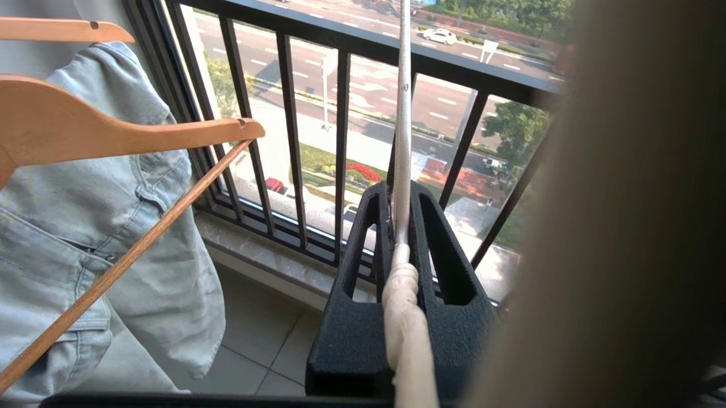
depth at the spot at pixel (256, 286): 1.18 metres
the spot at pixel (255, 286) camera range: 1.18 metres
the spot at pixel (293, 318) distance from the spot at pixel (256, 286): 0.16 metres
the spot at pixel (293, 318) distance to camera: 1.15 metres
